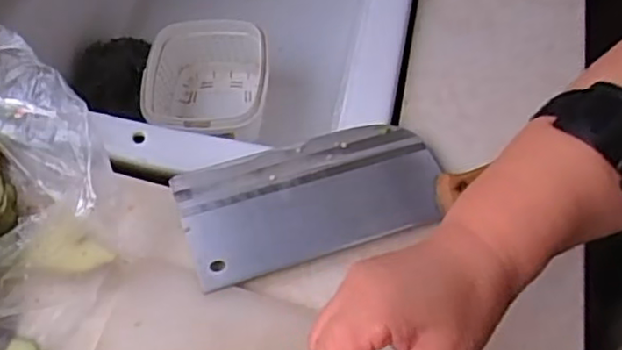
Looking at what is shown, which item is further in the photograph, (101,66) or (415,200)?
(101,66)

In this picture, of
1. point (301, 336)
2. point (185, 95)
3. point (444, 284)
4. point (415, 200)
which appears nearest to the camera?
point (444, 284)

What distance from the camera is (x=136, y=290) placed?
451 mm

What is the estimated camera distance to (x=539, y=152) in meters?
0.395

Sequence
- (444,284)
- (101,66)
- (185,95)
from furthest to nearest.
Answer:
(185,95)
(101,66)
(444,284)

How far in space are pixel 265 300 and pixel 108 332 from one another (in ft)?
0.362

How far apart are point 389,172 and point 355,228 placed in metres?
0.053

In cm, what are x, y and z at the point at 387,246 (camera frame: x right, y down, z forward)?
(5.2, 5.0, 49.0)

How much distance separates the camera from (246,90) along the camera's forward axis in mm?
746

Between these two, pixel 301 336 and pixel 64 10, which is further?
pixel 64 10

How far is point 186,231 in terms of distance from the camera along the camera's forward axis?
474mm

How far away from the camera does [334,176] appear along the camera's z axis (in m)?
0.504

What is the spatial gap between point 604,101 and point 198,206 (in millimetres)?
267

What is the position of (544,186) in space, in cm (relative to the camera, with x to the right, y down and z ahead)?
(12.4, 0.5, 38.5)

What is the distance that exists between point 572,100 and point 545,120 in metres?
0.018

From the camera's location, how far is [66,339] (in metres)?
0.428

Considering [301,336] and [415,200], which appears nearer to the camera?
[301,336]

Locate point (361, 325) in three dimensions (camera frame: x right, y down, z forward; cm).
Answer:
(2.3, 7.5, 34.3)

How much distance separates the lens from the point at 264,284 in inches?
18.43

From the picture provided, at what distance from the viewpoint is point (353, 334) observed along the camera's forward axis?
34.4 cm

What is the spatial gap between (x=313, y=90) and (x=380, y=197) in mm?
290

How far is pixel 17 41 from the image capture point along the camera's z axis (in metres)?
0.458

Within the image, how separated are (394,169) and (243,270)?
138 mm
